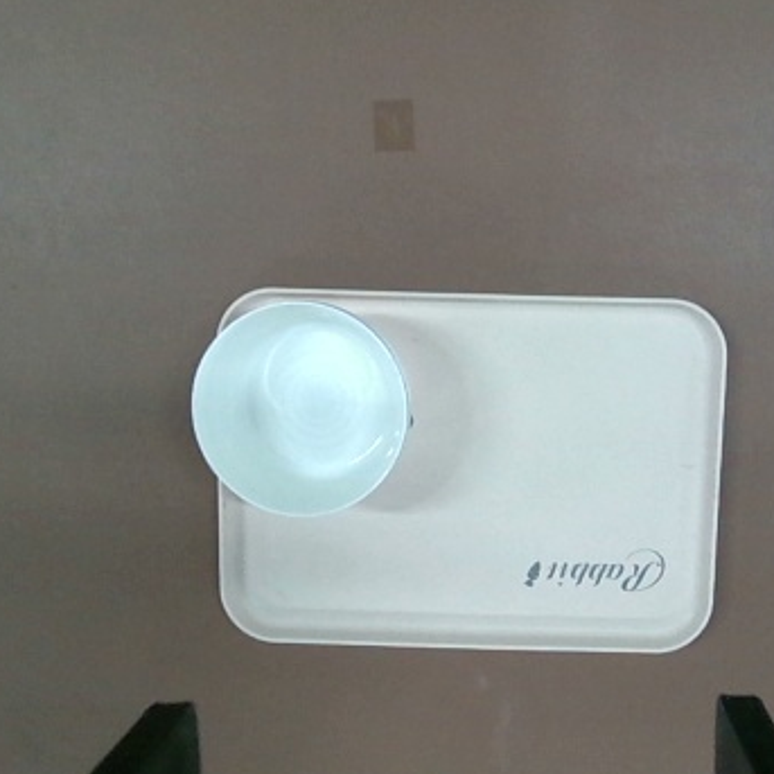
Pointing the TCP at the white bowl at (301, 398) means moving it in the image up.
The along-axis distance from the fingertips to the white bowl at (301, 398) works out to 35.7 centimetres.
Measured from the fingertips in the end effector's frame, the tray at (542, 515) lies 2.5 centimetres right, 5.2 centimetres down and 37.5 centimetres forward.
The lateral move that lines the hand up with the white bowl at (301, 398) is 11.8 centimetres left.
